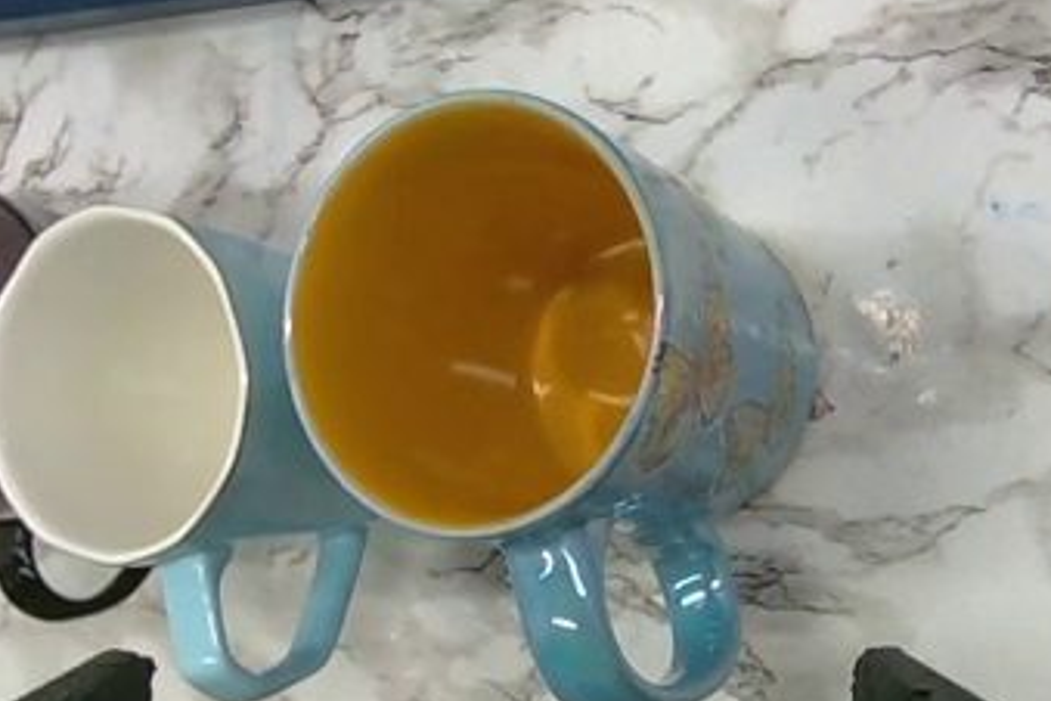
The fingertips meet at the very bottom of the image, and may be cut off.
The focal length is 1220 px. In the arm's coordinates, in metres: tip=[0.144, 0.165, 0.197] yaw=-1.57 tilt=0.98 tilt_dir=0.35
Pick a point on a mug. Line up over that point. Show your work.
Mug: at (544, 355)
Where the gripper would land: (853, 612)
Gap right in the image ~ -0.078 m
Gap up in the image ~ 0.071 m
Image right, in the arm's axes = (cos(yaw), sin(yaw)) = (cos(-1.57), sin(-1.57)) = (0.001, -1.000)
Image up, in the arm's axes = (-sin(yaw), cos(yaw)) = (1.000, 0.001)
Move = gap right * image right + gap up * image up = -0.078 * (0.001, -1.000) + 0.071 * (1.000, 0.001) = (0.071, 0.078) m
Target = tip + move = (0.144, 0.165) + (0.071, 0.078) = (0.215, 0.243) m
Distance to move = sqrt(0.071**2 + 0.078**2) = 0.105 m
Lined up before the move (within 0.02 m)? 0.105 >= 0.02, so no
